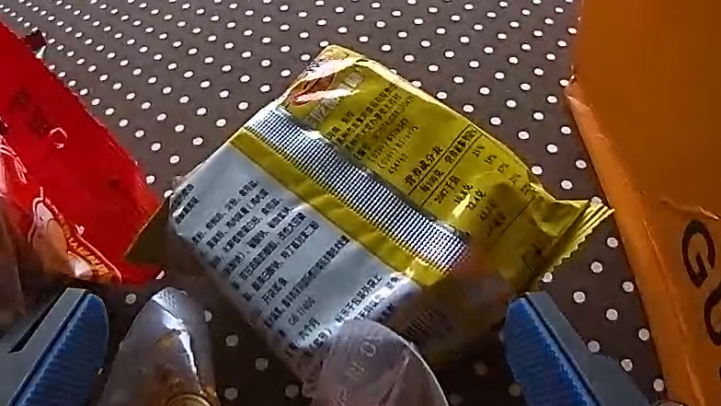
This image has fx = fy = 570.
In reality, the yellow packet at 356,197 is 0.068 metres wide.
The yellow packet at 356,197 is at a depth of 0.127 metres.
